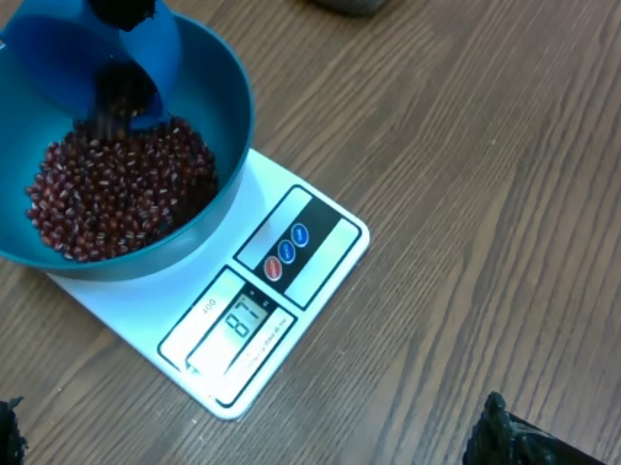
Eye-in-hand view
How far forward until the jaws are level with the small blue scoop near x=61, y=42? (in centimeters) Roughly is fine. 22 centimeters
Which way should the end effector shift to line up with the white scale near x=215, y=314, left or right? Left
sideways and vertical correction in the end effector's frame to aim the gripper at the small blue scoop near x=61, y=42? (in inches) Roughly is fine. Left 4 inches / up 3 inches
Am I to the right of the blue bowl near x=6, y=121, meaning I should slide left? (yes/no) Yes
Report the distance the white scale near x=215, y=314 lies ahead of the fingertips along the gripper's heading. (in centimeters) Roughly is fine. 17 centimeters
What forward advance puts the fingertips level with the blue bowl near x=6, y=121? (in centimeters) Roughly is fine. 22 centimeters
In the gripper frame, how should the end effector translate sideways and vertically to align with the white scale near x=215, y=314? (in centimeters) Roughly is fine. Left 2 centimeters / down 8 centimeters
